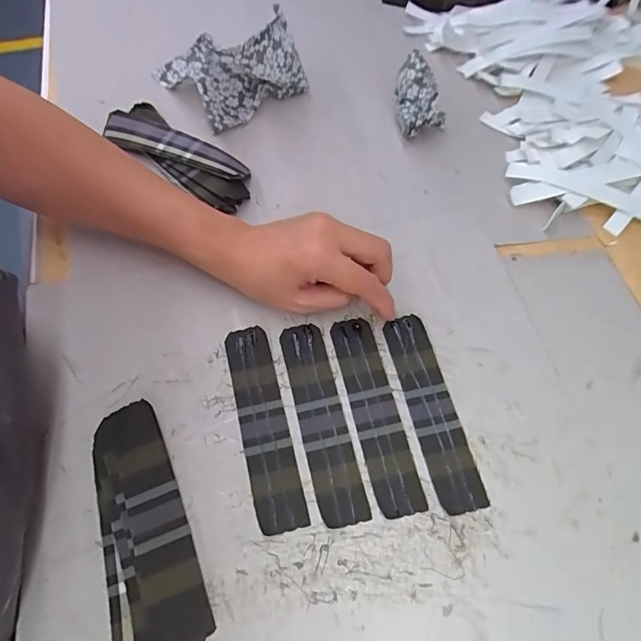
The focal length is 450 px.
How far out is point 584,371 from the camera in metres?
0.33

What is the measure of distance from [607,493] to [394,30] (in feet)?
1.74

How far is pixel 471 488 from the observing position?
0.948 feet

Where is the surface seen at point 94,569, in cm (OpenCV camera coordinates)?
(-13.2, 14.6, 26.1)

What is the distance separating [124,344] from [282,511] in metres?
0.16

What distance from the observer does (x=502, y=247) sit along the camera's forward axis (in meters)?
0.38

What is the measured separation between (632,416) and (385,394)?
0.583 feet

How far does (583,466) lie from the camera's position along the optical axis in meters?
0.30

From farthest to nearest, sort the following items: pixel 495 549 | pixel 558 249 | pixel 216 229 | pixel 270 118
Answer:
pixel 270 118 > pixel 558 249 > pixel 216 229 > pixel 495 549

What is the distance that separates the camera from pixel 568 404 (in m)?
0.32

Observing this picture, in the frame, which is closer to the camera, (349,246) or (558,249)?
(349,246)

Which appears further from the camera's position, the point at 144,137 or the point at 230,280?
the point at 144,137

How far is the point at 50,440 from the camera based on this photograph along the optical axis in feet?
0.95

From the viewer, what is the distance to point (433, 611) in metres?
0.26

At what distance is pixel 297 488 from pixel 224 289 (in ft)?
0.52

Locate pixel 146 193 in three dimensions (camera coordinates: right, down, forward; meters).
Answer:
(-0.125, -0.091, 0.324)

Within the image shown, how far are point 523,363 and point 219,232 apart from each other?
245mm

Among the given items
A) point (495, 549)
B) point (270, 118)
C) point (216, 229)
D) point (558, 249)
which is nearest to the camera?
point (495, 549)

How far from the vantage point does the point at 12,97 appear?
309mm

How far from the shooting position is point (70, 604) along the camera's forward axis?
25.3 cm

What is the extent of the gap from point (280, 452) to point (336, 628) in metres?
0.10

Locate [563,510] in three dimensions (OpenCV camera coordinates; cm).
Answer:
(15.6, 12.2, 28.5)
